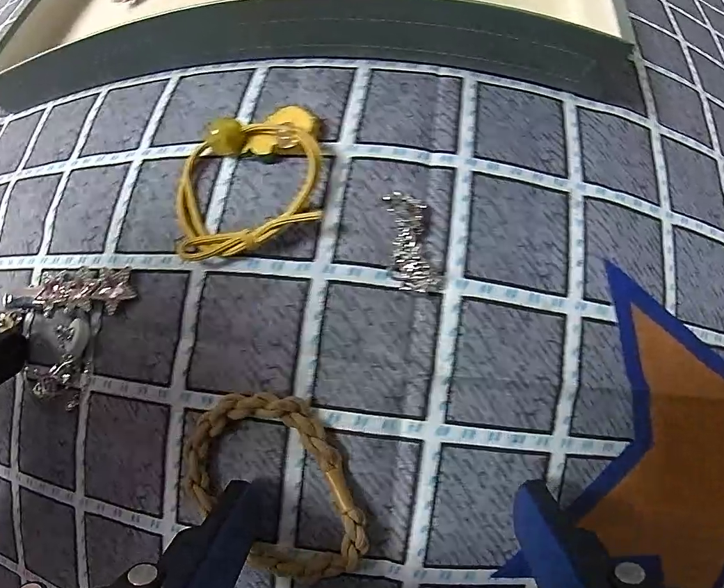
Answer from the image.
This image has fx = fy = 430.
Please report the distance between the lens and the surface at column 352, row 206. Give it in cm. Looks like 13.0 centimetres.
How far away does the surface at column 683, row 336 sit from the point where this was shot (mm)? Roughly 116 millimetres from the viewpoint.
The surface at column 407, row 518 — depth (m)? That's 0.107 metres.
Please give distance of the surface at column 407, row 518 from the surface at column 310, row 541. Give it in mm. Just about 29 millimetres.
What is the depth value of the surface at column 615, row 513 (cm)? That's 10.3 centimetres.
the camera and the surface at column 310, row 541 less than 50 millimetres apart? no
